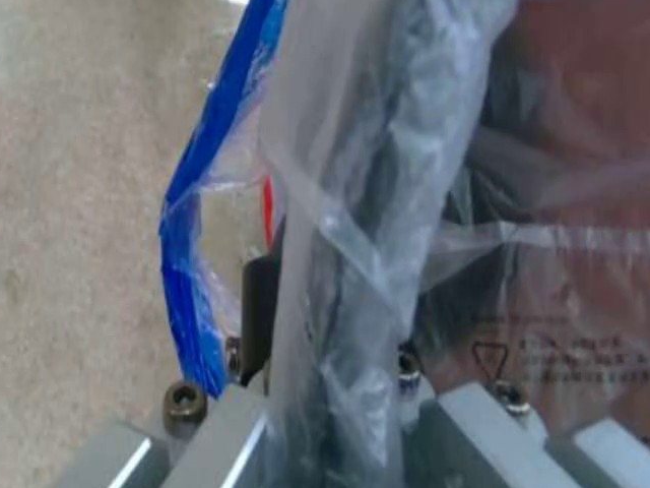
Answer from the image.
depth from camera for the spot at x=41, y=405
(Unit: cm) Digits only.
34.3
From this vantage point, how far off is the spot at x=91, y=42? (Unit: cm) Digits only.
33.9
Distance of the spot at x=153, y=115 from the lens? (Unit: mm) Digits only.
362
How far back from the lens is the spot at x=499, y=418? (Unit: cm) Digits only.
8.8
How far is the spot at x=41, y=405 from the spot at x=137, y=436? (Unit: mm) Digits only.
324
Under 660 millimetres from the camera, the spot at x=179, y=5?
yes
